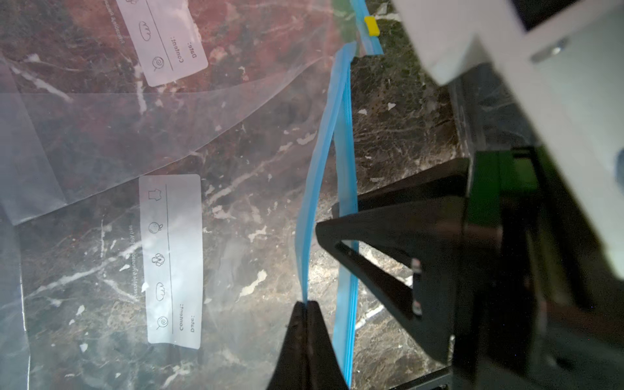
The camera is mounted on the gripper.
Range to the surface at x=167, y=48?
Answer:
Approximately 18.4 cm.
Range to the surface at x=242, y=44?
Answer:
Approximately 19.0 cm.
Range to the surface at x=188, y=80?
Answer:
Approximately 18.6 cm.
Range to the surface at x=98, y=365?
Answer:
Approximately 18.8 cm.
Range to the surface at x=166, y=165?
Answer:
Approximately 18.7 cm.
Range to the surface at x=279, y=255?
Answer:
Approximately 20.0 cm.
I need to know: is the surface at x=107, y=235 over 30 cm from the camera? Answer yes or no.
Answer:
no
Next, the distance between the surface at x=167, y=48 and the surface at x=242, y=44.
Answer:
~6.2 cm
